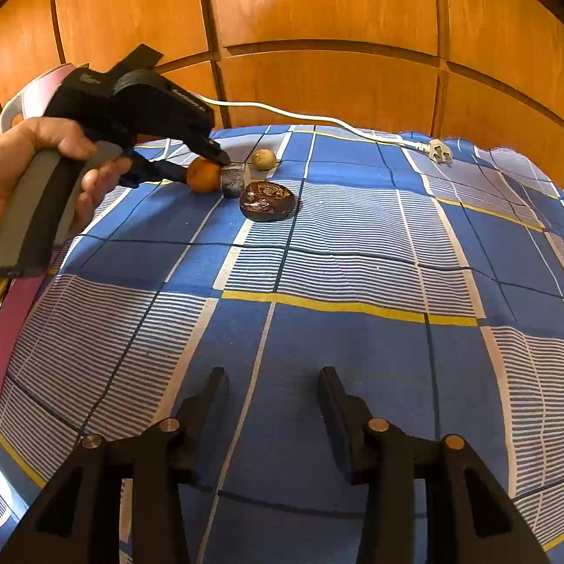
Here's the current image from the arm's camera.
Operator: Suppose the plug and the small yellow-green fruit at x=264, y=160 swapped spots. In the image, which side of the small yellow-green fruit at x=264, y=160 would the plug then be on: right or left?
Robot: left
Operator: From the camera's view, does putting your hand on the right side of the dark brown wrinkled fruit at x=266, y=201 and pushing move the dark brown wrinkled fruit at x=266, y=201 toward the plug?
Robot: no
